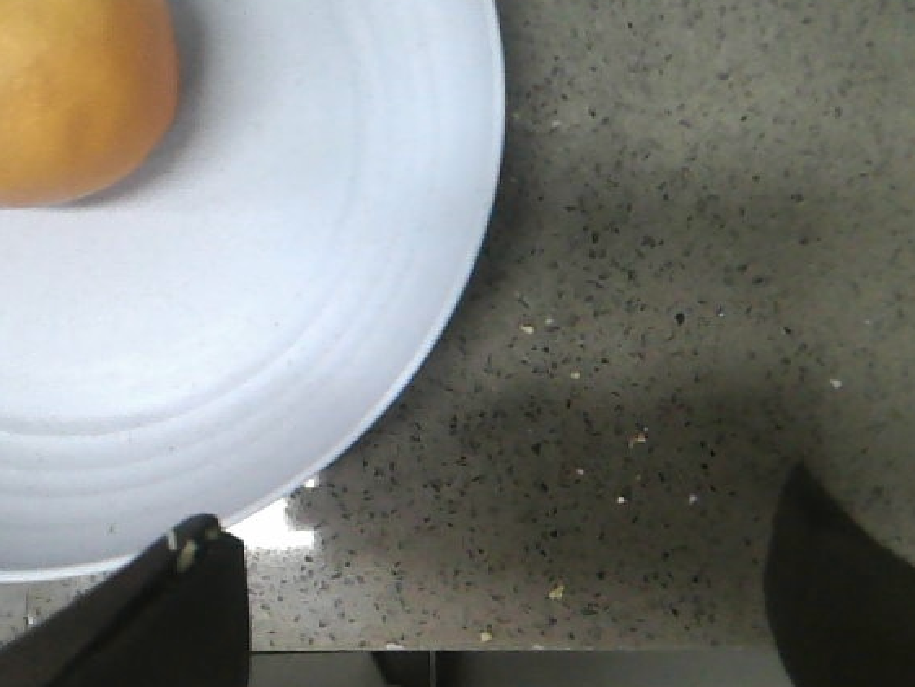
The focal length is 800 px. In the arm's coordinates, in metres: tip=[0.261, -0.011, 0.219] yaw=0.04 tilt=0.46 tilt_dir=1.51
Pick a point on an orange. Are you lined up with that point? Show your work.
Orange: at (74, 52)
Going straight down, the gripper lands at: (486, 501)
Gap right in the image ≈ -0.084 m
Gap up in the image ≈ 0.099 m
Image right, in the arm's axes = (cos(yaw), sin(yaw)) = (cos(0.04), sin(0.04)) = (0.999, 0.040)
Image up, in the arm's axes = (-sin(yaw), cos(yaw)) = (-0.040, 0.999)
Move = gap right × image right + gap up × image up = -0.084 × (0.999, 0.040) + 0.099 × (-0.040, 0.999) = (-0.088, 0.096) m
Goal = tip + move = (0.261, -0.011) + (-0.088, 0.096) = (0.173, 0.085) m
Distance to move = √((-0.088)² + 0.096²) = 0.130 m
Lined up (within 0.02 m)? 0.130 ≥ 0.02, so no
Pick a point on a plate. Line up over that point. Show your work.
Plate: at (196, 329)
Going straight down, the gripper lands at: (486, 501)
Gap right in the image ≈ -0.077 m
Gap up in the image ≈ 0.048 m
Image right, in the arm's axes = (cos(yaw), sin(yaw)) = (cos(0.04), sin(0.04)) = (0.999, 0.040)
Image up, in the arm's axes = (-sin(yaw), cos(yaw)) = (-0.040, 0.999)
Move = gap right × image right + gap up × image up = -0.077 × (0.999, 0.040) + 0.048 × (-0.040, 0.999) = (-0.079, 0.045) m
Goal = tip + move = (0.261, -0.011) + (-0.079, 0.045) = (0.182, 0.034) m
Distance to move = √((-0.079)² + 0.045²) = 0.091 m
Already lined up (within 0.02 m)? 0.091 ≥ 0.02, so no
